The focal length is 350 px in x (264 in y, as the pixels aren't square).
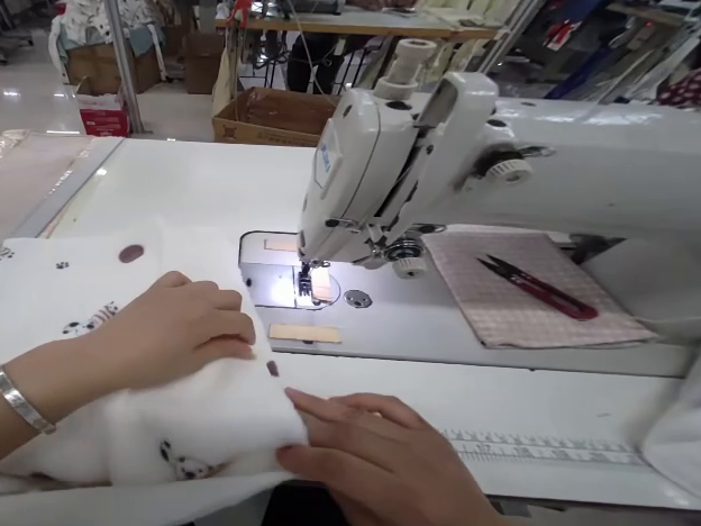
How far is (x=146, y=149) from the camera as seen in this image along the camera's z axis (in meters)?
0.455

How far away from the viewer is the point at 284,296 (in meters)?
0.339

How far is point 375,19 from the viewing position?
153.9 cm

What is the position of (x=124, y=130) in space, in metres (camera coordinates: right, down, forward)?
(-1.128, -0.924, 1.555)

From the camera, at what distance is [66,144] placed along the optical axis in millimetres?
413

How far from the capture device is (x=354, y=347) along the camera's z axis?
323 millimetres

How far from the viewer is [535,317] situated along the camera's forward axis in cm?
39.1

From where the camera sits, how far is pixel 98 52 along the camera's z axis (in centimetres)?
170.5

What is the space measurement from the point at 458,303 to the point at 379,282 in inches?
2.88

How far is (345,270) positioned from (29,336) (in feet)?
0.997

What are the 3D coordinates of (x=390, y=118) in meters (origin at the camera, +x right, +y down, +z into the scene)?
(0.016, -0.088, 0.179)

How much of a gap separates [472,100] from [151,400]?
0.268 m

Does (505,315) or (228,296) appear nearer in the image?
(228,296)

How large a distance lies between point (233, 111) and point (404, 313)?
54.95 inches

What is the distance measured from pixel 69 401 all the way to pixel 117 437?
0.059 m

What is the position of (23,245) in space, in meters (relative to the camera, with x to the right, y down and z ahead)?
(-0.325, -0.023, 0.274)

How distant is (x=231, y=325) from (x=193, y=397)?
69mm

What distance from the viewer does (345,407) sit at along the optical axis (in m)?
0.236

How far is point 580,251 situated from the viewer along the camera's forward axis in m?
0.480
